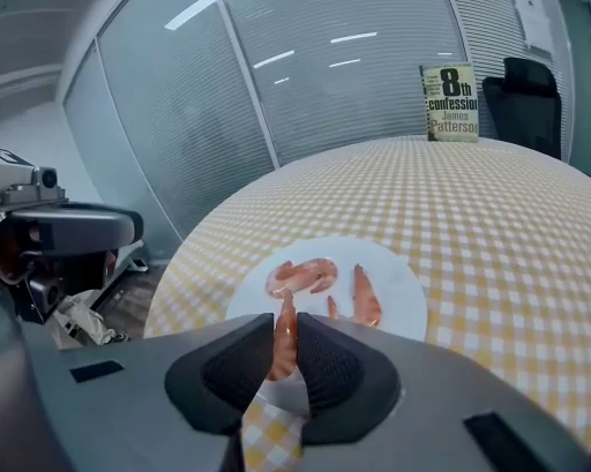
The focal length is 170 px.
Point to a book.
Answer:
(451,103)

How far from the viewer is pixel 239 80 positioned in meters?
0.66

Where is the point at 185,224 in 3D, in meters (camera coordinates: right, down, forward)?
(-0.914, -0.092, 1.292)

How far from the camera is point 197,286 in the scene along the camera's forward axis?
192mm

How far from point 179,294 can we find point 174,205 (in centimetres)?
132.8

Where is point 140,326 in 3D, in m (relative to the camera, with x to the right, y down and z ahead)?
(-1.284, 0.775, 1.062)

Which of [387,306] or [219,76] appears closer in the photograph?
[387,306]

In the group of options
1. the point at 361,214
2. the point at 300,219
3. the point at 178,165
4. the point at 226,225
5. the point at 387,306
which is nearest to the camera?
the point at 387,306

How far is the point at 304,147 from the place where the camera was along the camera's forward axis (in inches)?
32.43

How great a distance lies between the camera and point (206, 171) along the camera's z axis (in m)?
0.98

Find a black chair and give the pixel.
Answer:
(525,90)

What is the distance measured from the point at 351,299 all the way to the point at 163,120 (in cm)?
135.1

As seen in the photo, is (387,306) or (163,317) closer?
(387,306)

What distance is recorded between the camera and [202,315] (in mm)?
153

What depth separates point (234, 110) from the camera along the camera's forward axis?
0.75 meters

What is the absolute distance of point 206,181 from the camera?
3.366 ft

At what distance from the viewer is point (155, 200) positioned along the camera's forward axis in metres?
1.19

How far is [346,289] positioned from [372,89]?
35.29 inches

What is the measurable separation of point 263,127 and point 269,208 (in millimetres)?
680
